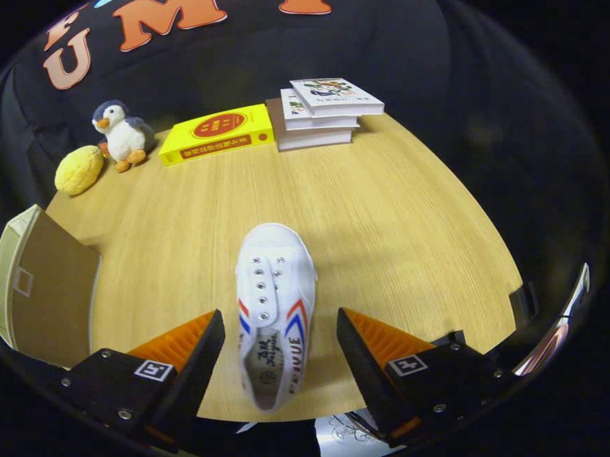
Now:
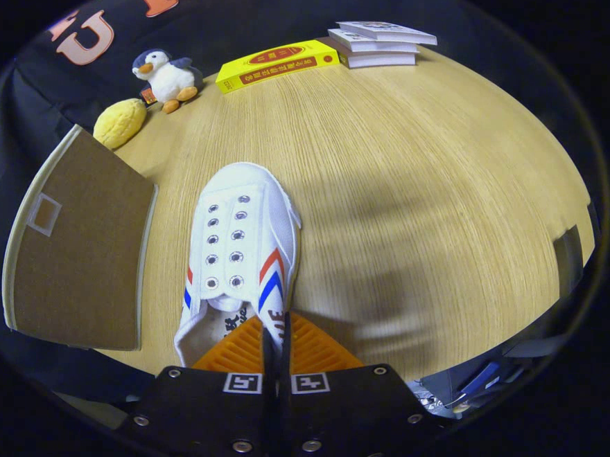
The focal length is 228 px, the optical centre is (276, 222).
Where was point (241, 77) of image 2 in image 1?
[181, 152]
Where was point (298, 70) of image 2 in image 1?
[233, 148]
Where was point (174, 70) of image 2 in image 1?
[127, 129]
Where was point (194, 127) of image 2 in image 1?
[137, 198]
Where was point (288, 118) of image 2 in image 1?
[204, 210]
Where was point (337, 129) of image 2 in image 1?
[237, 230]
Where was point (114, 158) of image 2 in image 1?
[66, 235]
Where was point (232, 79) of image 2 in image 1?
[173, 153]
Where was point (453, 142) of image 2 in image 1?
[339, 248]
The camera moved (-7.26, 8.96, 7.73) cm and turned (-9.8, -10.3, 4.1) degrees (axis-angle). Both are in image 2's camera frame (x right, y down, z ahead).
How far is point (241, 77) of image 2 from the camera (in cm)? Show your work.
In image 1: (181, 152)
Lens distortion: too large to triangulate
Depth ≈ 35.9 cm
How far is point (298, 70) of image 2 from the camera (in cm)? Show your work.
In image 1: (233, 148)
Lens distortion: too large to triangulate
Depth ≈ 34.8 cm
